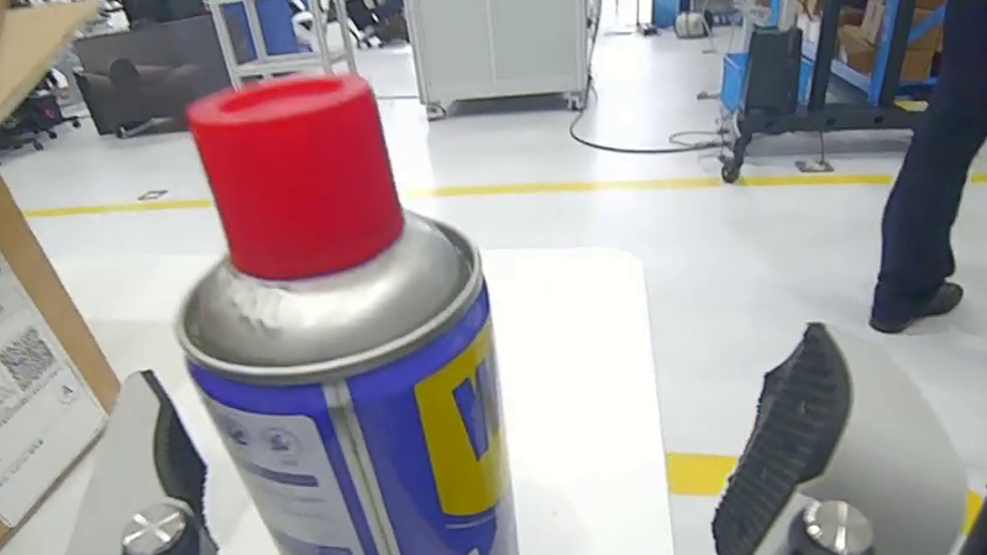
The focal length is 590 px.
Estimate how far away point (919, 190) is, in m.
1.121
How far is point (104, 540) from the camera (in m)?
0.086
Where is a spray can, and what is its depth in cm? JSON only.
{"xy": [367, 399], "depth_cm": 10.5}
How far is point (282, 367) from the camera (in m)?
0.100
